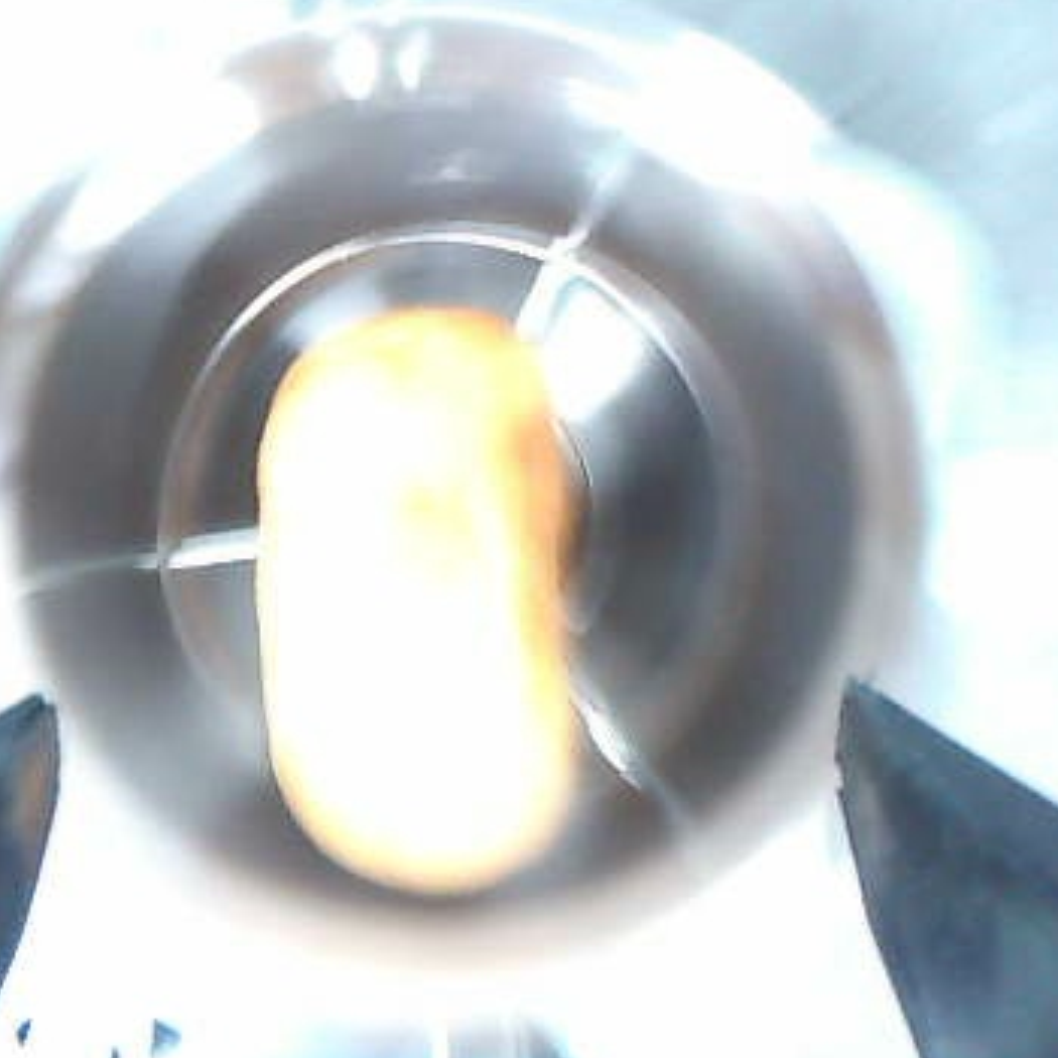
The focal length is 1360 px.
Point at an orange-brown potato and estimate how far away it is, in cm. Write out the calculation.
Pixel: (409, 590)
Edges: (400, 310), (426, 893)
Apparent size = sqrt((426 - 400)^2 + (893 - 310)^2) = 584 px
Physical size ≈ 9.8 cm
Depth = focal length * physical size / apparent size = 1360 * 9.8 / 584 = 22.8 cm
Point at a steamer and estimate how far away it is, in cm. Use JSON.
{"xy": [58, 506], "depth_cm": 23.7}
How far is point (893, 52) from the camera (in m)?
0.359
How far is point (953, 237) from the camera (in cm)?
35.4
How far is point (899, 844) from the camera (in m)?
0.107
